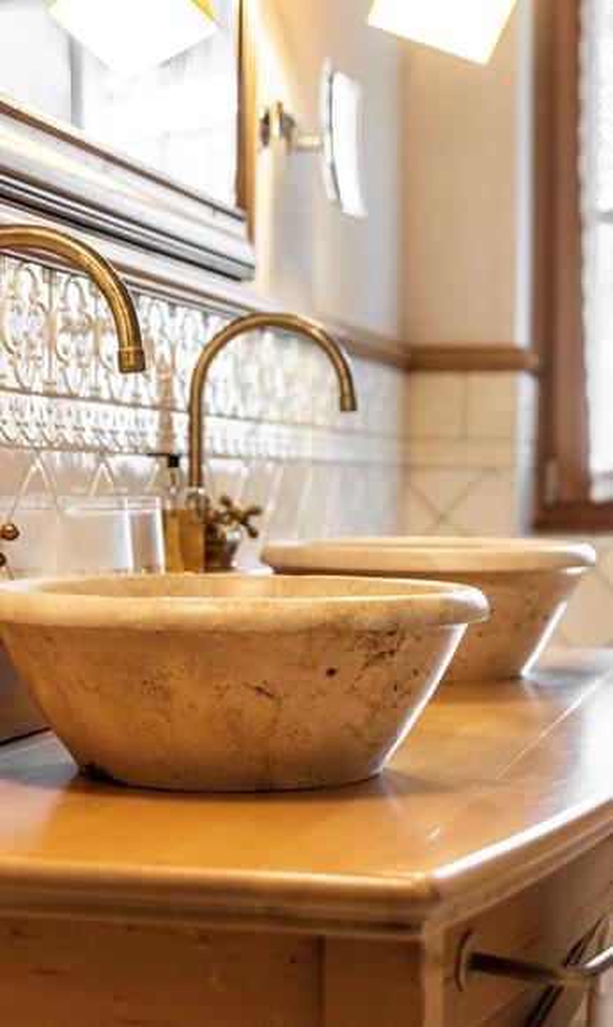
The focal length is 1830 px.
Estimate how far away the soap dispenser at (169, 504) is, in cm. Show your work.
Endpoints: (164, 452), (180, 572)
Real span ≈ 11.9 cm
Apparent span = √((180 - 164)² + (572 - 452)²) = 121 px
Distance from the camera = focal length · real span / apparent span = 1830 · 11.9 / 121 = 180.0 cm
